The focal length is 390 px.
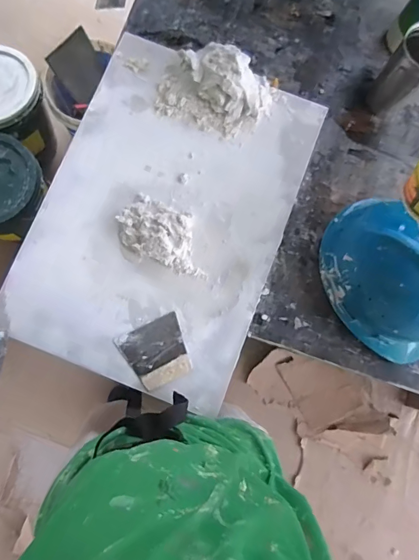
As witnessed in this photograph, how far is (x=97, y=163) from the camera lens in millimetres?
667

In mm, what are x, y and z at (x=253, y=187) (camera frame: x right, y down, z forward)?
(76, -166, 707)

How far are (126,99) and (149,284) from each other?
1.142 feet

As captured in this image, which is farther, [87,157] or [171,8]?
[171,8]

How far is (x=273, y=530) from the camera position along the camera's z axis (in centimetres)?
37.3

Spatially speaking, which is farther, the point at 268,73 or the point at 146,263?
the point at 268,73

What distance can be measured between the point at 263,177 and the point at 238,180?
0.153 ft

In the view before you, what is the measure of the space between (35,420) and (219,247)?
1.06 m

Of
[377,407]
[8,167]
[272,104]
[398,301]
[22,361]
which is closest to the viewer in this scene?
[398,301]

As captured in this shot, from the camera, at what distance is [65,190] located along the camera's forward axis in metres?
0.65

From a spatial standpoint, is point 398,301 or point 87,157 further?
point 87,157

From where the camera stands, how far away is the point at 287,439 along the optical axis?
1418mm

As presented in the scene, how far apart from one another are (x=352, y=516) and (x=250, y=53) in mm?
1430

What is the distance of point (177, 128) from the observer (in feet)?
2.31

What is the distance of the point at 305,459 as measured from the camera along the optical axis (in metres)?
1.39

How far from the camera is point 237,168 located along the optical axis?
2.322 feet

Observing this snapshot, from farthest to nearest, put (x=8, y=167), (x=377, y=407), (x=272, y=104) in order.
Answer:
(x=377, y=407) → (x=8, y=167) → (x=272, y=104)

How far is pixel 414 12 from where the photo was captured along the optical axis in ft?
2.34

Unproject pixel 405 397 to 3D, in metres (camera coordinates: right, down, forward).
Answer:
(0.676, 0.409, 1.448)

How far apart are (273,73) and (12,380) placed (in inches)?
47.59

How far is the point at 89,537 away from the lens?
0.32 meters

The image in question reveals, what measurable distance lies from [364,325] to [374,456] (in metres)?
1.00

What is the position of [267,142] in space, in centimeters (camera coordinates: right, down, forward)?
(10.3, -25.0, 71.8)
